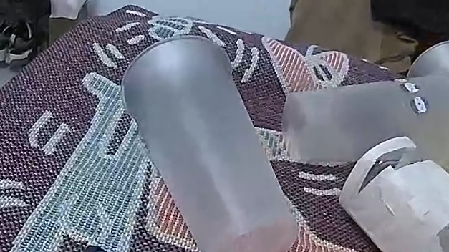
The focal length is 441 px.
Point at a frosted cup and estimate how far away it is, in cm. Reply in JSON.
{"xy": [210, 161], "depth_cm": 25.4}
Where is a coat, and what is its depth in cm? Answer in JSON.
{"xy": [432, 11], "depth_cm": 90.3}
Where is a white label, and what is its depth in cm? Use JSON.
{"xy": [422, 218], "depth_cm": 26.4}
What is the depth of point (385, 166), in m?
0.290
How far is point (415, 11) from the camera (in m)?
0.920
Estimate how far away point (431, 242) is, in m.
0.258
